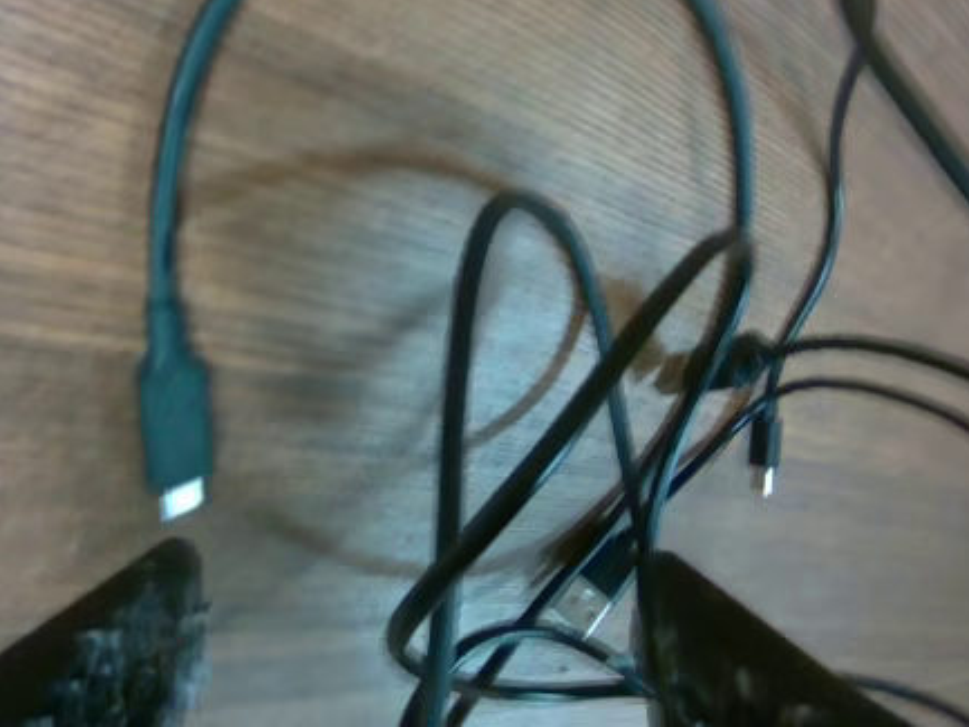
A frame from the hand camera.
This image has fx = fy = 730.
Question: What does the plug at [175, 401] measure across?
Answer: 12 millimeters wide.

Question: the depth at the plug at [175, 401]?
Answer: Around 130 millimeters.

